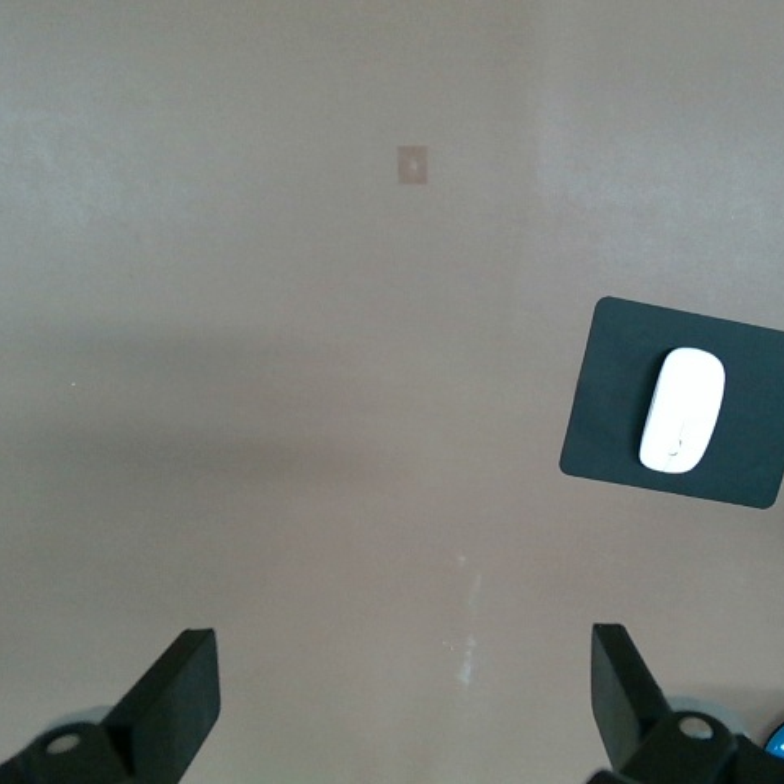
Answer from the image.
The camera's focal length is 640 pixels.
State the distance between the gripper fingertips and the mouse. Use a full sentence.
Measured at the fingertips, my distance to the mouse is 438 millimetres.
